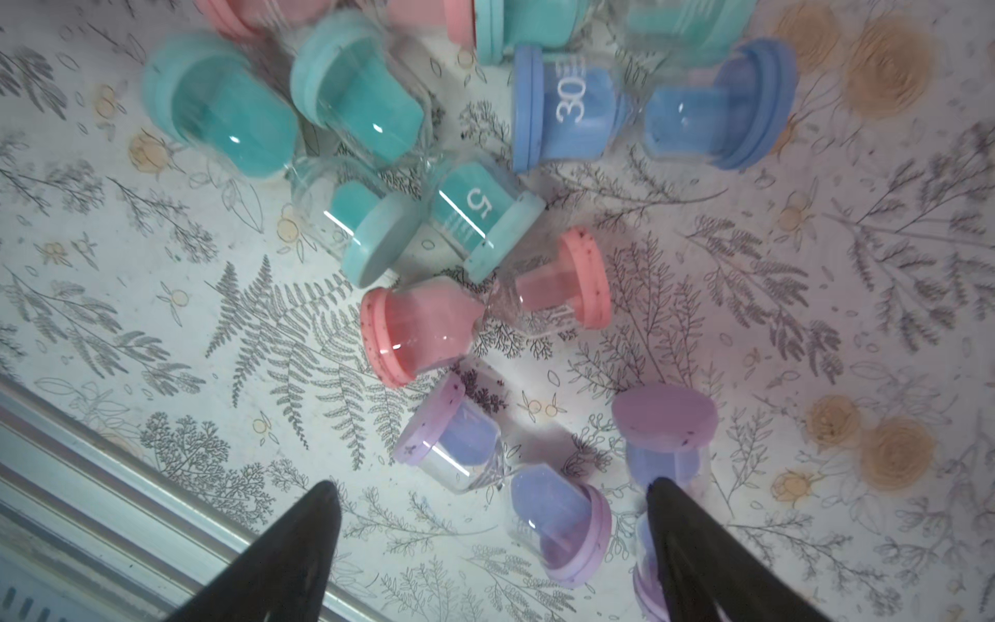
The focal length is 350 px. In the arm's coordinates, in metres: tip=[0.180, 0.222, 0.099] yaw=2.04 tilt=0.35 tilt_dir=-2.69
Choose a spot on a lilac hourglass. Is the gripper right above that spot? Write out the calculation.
Lilac hourglass: at (468, 442)
Going straight down, the gripper lands at: (492, 385)
Gap right in the picture ≈ -0.010 m
Gap up in the picture ≈ -0.012 m
Picture right, in the arm's axes = (cos(yaw), sin(yaw)) = (cos(2.04), sin(2.04)) = (-0.452, 0.892)
Picture up, in the arm's axes = (-sin(yaw), cos(yaw)) = (-0.892, -0.452)
Move = gap right · picture right + gap up · picture up = -0.010 · (-0.452, 0.892) + (-0.012) · (-0.892, -0.452) = (0.015, -0.003) m
Target = tip + move = (0.180, 0.222) + (0.015, -0.003) = (0.195, 0.219) m
Distance to move = √(0.015² + (-0.003)²) = 0.015 m
Lined up (within 0.02 m)? 0.015 < 0.02, so yes
